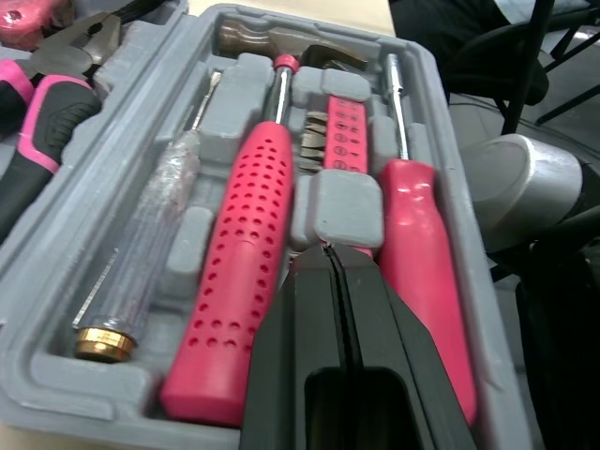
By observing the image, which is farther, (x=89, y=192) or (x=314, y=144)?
(x=314, y=144)

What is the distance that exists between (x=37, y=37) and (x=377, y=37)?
0.515 ft

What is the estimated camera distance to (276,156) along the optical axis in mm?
125

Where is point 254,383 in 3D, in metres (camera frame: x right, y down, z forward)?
(-0.007, 0.025, 0.058)

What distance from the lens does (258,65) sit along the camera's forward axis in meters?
0.162

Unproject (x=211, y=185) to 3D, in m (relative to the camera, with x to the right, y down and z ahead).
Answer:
(-0.030, -0.014, 0.123)

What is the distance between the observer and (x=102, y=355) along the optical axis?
0.277 ft

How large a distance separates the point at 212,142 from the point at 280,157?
0.026 meters

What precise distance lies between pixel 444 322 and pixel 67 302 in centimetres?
9.7

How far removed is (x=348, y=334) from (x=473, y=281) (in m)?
0.063

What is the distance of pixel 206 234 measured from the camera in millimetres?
112

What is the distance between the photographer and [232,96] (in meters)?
0.147

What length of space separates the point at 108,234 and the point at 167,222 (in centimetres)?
1.6

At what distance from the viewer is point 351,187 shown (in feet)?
0.408

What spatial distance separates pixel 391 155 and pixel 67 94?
119 mm

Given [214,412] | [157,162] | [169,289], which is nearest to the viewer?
[214,412]

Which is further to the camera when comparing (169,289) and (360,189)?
(360,189)

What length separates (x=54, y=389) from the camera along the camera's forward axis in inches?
2.96

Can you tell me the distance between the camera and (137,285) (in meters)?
0.098

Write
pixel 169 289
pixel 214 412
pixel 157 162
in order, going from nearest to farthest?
1. pixel 214 412
2. pixel 169 289
3. pixel 157 162

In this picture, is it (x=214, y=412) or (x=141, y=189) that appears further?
(x=141, y=189)

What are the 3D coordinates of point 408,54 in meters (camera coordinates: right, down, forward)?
(0.056, -0.091, 0.192)

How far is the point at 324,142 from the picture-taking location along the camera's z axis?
14.3cm
